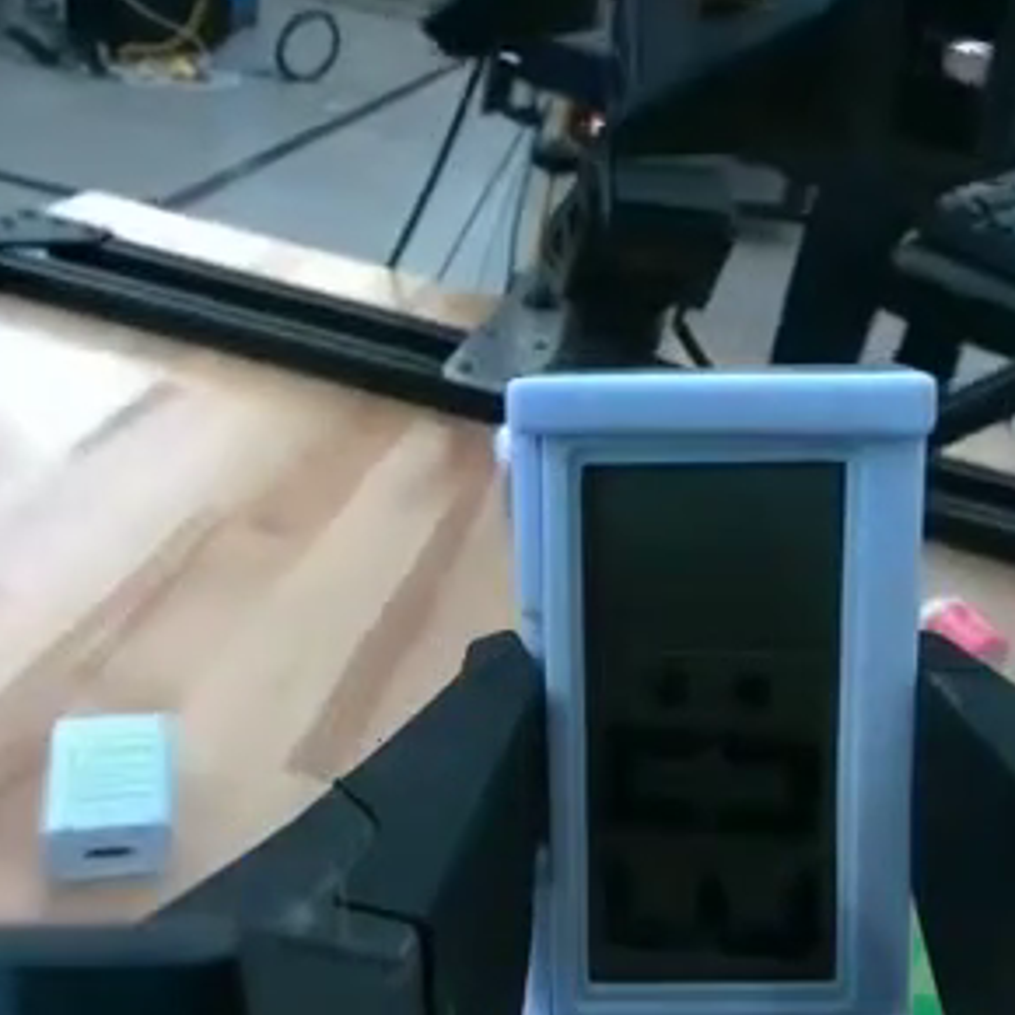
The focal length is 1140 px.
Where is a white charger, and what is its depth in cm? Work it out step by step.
Position in the image: (110, 768)
Edge pixels: (108, 715), (108, 876)
Apparent span = 876 - 715 = 161 px
True span ≈ 5.0 cm
Distance = focal length · true span / apparent span = 1140 · 5.0 / 161 = 35.4 cm
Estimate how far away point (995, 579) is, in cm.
59.5
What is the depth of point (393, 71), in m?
4.827
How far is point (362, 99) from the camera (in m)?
4.364
